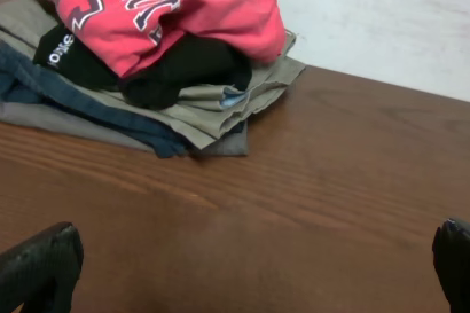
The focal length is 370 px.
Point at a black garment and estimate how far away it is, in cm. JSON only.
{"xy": [202, 61], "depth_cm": 35.2}
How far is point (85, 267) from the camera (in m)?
0.25
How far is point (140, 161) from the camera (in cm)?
35.3
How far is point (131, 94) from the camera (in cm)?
34.2
